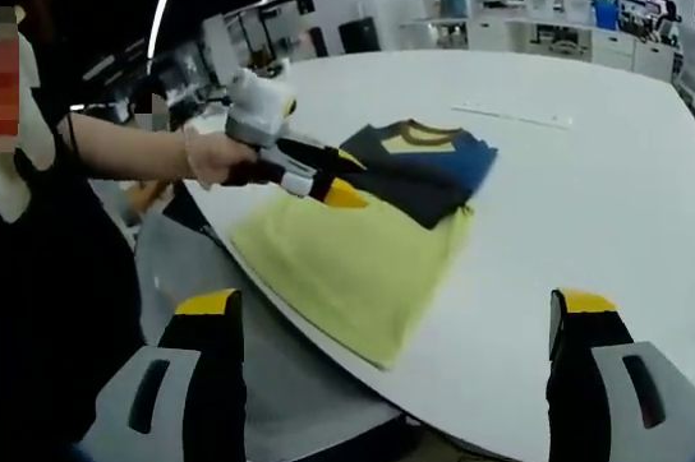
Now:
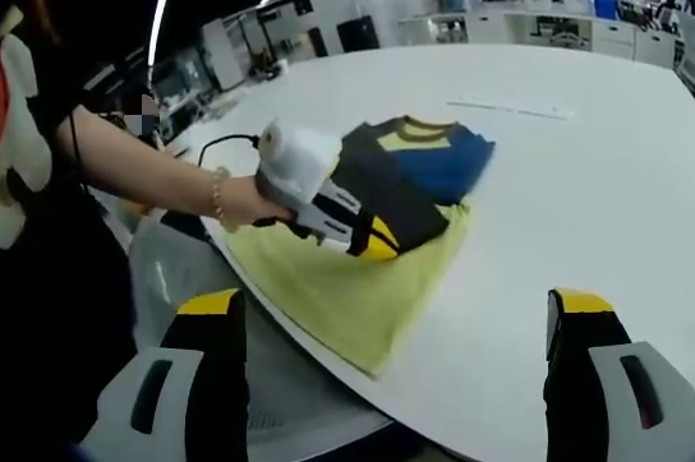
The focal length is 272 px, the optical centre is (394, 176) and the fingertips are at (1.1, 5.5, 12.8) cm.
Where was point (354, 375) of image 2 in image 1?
[363, 367]
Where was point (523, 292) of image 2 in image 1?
[524, 293]
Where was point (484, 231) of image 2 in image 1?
[487, 235]
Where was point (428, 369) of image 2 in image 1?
[436, 362]
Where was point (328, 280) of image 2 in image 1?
[336, 274]
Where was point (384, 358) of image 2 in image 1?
[394, 351]
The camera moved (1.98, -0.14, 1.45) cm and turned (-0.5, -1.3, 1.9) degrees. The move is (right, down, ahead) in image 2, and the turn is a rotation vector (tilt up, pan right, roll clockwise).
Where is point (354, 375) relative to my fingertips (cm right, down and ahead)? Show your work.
Match in image 1: (363, 367)
Lens distortion: too large to triangulate
Estimated depth ≈ 21.6 cm
Right of the camera ≈ -4.0 cm
Down from the camera ≈ 20.1 cm
From the fingertips = (right, down, depth) − fingertips = (-4.0, 20.1, 21.6) − (1.1, 5.5, 12.8) = (-5.1, 14.6, 8.8) cm
Would closing now pinch that exact spot? no
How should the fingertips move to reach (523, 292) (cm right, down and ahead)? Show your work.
Match in image 1: (524, 293)
Lens distortion: too large to triangulate
Estimated depth ≈ 24.4 cm
Right of the camera ≈ 13.6 cm
Down from the camera ≈ 12.3 cm
From the fingertips = (right, down, depth) − fingertips = (13.6, 12.3, 24.4) − (1.1, 5.5, 12.8) = (12.5, 6.8, 11.6) cm
Would closing now pinch that exact spot? no
